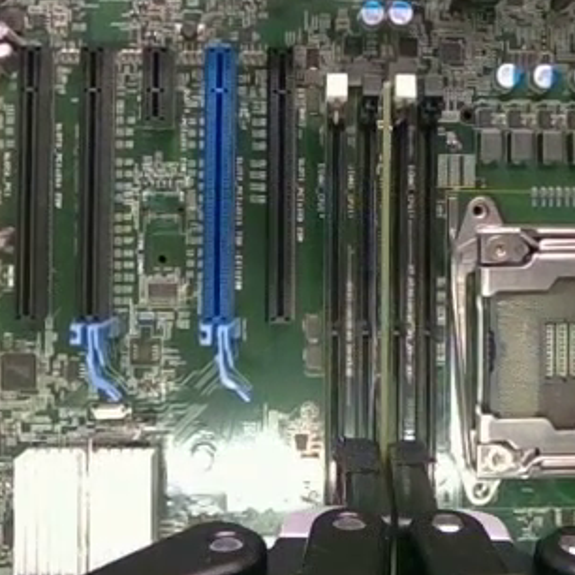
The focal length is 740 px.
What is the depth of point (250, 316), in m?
0.249
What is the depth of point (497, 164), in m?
0.252
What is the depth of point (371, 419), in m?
0.247
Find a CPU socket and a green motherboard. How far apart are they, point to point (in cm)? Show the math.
CPU socket: at (566, 367), depth ≈ 24.9 cm
Green motherboard: at (248, 141), depth ≈ 25.0 cm
Difference across the image ≈ 13.1 cm
Depth difference = 25.0 − 24.9 = 0.1 cm
Straight-line distance = √(difference across the image² + depth difference²) = √(13.1² + 0.1²) = 13.1 cm
